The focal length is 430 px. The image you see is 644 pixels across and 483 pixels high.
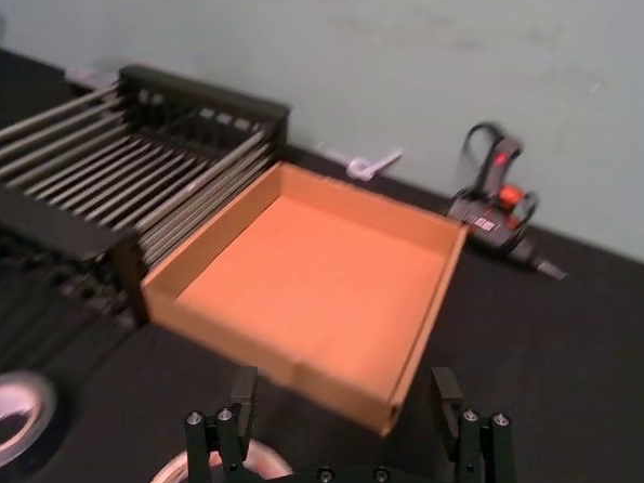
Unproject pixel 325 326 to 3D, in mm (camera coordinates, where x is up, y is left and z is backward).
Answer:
(-68, -3, -338)

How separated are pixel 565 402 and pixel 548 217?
8.45 inches

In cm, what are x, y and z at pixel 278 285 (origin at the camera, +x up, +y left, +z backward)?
(-3.8, 3.7, -36.7)

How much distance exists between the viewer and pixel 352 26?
441 millimetres

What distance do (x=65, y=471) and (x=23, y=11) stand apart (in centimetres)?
74.5

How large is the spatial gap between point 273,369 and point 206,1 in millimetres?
447

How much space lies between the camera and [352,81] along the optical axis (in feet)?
1.555

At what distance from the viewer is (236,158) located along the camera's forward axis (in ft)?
1.247

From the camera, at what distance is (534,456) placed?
0.882 ft

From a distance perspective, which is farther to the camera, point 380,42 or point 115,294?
point 380,42

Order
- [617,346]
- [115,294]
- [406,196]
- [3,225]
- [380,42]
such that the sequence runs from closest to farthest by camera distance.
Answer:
[3,225] < [115,294] < [617,346] < [380,42] < [406,196]

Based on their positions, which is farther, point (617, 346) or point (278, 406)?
point (617, 346)

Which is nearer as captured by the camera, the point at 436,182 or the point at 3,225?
the point at 3,225

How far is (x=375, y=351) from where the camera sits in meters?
0.323

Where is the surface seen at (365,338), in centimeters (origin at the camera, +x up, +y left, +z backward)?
(-7.6, -3.4, -33.1)

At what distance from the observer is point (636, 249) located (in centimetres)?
42.3

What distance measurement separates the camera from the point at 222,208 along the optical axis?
39.0 centimetres

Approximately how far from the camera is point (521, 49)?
1.235ft

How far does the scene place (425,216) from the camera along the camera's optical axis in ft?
1.305

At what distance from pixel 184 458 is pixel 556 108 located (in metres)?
0.413

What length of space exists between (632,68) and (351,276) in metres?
0.289

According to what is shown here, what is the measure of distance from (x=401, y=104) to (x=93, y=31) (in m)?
0.487

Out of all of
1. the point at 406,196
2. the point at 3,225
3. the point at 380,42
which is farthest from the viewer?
the point at 406,196
